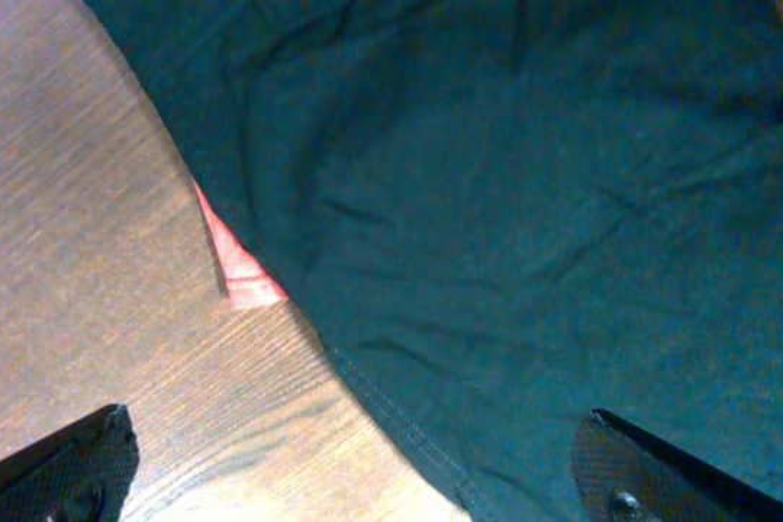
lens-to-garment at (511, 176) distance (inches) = 9
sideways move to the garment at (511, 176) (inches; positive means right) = 3
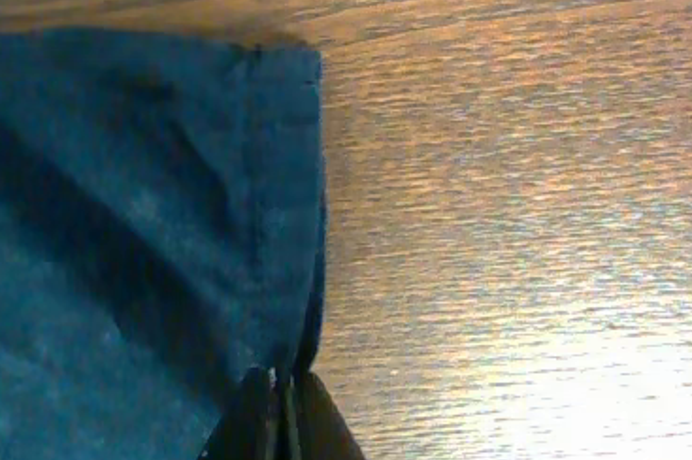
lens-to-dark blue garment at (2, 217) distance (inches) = 5
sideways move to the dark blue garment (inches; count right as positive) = -2
